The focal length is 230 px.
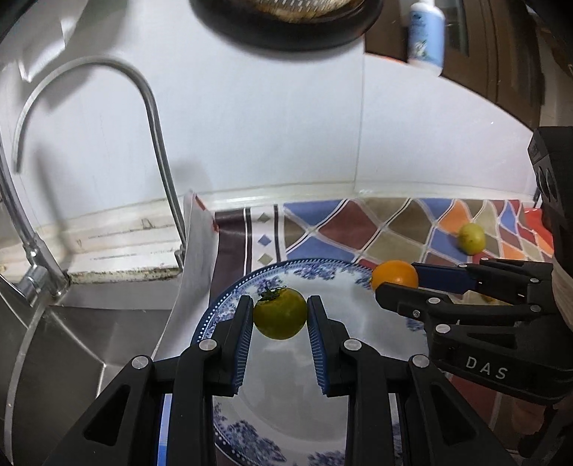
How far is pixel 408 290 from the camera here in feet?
0.391

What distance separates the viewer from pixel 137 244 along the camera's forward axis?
0.289 meters

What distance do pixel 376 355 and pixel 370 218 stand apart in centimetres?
26.7

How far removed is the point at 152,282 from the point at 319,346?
0.259m

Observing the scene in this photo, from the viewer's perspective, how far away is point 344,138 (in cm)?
27.4

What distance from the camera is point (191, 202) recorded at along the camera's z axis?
222 mm

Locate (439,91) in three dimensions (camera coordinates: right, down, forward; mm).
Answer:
(228, -214, 236)

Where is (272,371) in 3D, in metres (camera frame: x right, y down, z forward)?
(-0.010, 0.108, 0.155)

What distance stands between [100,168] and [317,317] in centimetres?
33.4

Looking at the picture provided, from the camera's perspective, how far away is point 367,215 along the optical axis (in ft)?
1.010

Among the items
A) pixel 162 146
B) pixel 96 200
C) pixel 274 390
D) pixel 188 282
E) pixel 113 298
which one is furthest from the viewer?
pixel 96 200

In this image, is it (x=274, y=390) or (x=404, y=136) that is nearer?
(x=274, y=390)

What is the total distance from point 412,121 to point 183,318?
367 millimetres

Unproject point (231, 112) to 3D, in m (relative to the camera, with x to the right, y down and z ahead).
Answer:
(-0.063, -0.141, 0.236)

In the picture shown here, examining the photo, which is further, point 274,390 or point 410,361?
point 274,390

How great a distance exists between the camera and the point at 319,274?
0.773ft

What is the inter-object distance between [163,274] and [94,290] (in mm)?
123

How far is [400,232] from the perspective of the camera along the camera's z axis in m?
0.311

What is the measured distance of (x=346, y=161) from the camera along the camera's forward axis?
0.293 metres

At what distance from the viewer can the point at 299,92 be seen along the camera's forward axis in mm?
233

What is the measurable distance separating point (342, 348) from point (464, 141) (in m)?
0.415

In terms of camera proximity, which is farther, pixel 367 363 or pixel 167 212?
pixel 167 212

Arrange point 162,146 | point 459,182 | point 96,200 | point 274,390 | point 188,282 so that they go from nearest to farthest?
point 274,390 → point 162,146 → point 188,282 → point 96,200 → point 459,182
